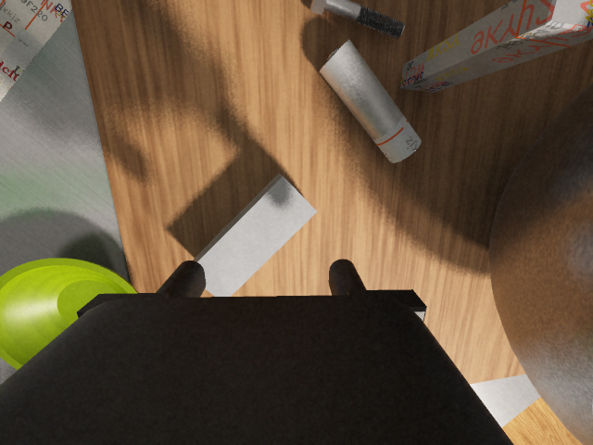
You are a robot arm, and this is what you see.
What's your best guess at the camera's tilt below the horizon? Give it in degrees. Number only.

72

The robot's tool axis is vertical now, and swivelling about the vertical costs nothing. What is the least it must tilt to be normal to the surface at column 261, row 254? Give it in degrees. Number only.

0

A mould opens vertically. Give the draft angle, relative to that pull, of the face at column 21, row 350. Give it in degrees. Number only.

35

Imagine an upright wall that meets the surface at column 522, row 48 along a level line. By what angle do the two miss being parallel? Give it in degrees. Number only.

0

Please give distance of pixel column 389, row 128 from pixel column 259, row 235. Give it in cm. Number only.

9.5

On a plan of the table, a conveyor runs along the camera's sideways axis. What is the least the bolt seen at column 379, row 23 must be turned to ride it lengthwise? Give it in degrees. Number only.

14

